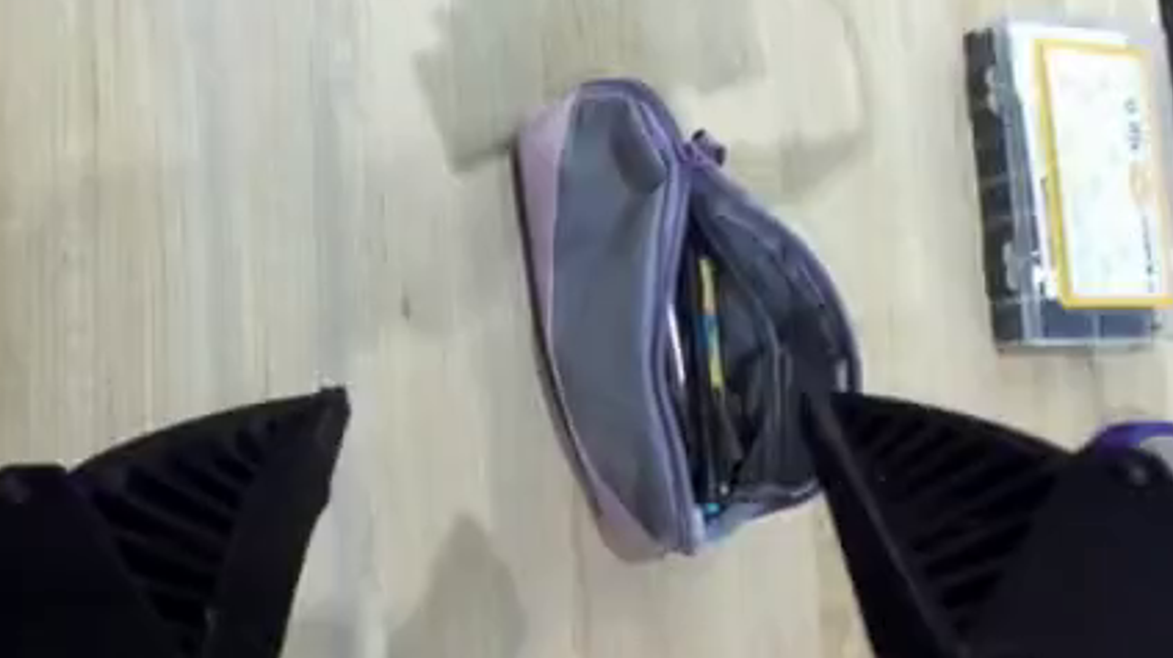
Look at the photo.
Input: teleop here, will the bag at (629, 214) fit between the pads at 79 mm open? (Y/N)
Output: N
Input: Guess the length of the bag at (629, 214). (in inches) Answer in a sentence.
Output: The longest side of the bag at (629, 214) is approximately 8.4 in.
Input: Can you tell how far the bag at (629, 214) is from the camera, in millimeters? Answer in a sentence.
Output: The bag at (629, 214) lies at roughly 428 mm from the camera.
